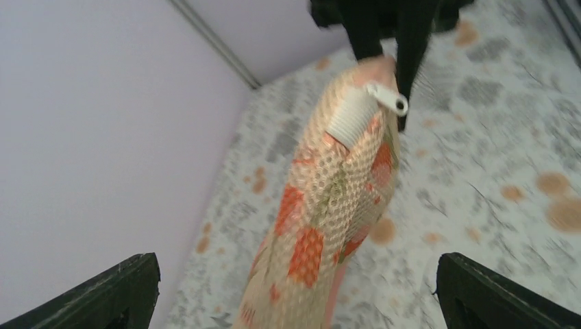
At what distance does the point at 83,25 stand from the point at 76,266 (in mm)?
462

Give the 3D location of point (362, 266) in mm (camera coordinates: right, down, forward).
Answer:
(98, 143, 409)

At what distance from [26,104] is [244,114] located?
50.0cm

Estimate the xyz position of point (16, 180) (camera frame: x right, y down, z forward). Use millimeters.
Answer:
(-427, 26, 454)

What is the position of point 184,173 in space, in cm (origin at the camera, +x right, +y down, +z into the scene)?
(-25.3, 2.4, 70.0)

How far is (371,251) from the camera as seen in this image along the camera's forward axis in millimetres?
414

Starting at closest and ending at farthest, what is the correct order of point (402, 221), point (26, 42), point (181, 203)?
point (402, 221)
point (26, 42)
point (181, 203)

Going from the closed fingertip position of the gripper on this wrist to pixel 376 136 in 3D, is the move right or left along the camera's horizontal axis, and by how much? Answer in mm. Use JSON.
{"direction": "right", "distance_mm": 32}

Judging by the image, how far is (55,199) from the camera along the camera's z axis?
48.9cm

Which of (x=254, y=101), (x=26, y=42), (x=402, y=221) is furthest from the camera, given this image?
(x=254, y=101)

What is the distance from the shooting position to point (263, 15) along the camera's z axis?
0.773 meters

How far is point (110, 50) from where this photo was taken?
61.6 cm

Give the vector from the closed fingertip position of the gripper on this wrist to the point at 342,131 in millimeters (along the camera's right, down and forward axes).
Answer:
(18, -46, 18)

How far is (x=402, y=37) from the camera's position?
16.2 cm

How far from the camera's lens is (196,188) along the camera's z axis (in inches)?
28.33

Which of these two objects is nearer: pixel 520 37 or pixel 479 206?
pixel 479 206

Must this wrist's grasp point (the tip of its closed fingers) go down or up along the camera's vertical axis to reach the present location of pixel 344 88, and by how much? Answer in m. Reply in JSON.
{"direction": "up", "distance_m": 0.065}

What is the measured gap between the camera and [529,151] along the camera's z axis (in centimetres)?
36.4

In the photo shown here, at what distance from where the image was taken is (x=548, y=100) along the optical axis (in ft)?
1.259

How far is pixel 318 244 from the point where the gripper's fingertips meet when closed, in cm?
1.3

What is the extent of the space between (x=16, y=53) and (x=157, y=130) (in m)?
0.260

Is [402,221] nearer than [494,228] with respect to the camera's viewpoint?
No

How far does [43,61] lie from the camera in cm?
51.7

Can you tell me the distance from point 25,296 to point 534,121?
756 millimetres

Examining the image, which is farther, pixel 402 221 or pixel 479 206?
pixel 402 221

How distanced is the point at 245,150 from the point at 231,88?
0.238 metres

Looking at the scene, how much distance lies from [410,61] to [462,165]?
0.301m
